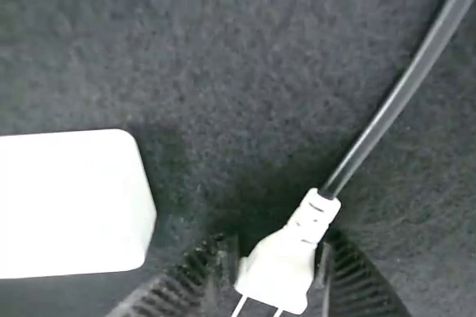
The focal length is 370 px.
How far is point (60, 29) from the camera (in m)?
0.067
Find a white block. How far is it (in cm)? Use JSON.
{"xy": [79, 213], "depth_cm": 8.2}
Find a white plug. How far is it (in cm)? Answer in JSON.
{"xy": [275, 274], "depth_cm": 10.9}
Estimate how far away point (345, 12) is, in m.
0.068
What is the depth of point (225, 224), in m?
0.105
